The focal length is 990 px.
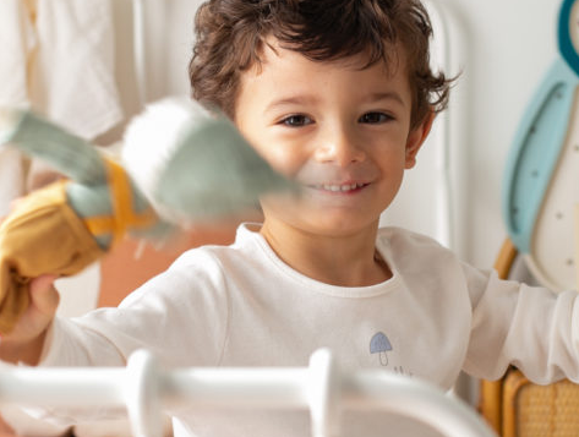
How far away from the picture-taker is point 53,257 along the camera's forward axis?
0.56 m

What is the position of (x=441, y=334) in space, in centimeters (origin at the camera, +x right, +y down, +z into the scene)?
(14, 11, 94)

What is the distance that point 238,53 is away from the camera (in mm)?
896

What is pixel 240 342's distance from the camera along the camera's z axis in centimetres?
85

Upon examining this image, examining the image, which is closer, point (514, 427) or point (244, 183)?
point (244, 183)

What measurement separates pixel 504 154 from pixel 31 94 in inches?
34.7

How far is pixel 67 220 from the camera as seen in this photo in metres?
0.56

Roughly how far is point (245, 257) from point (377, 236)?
169 mm

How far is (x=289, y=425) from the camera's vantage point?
838 millimetres

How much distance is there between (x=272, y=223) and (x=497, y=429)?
0.78 m

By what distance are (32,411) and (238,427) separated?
23 cm

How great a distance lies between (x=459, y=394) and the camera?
1.87 m

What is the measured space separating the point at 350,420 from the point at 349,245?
0.54ft

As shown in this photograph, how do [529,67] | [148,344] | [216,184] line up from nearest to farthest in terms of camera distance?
[216,184]
[148,344]
[529,67]

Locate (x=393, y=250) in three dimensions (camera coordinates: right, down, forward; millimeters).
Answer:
(107, 33, 1011)

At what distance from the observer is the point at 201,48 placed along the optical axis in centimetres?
97

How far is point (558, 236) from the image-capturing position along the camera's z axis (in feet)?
5.74

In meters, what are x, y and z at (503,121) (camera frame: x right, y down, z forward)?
(0.41, -0.18, 1.87)

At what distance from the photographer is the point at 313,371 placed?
1.63 ft

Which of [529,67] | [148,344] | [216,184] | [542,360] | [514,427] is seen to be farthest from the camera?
[529,67]

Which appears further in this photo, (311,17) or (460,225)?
(460,225)

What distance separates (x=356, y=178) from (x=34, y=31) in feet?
3.65
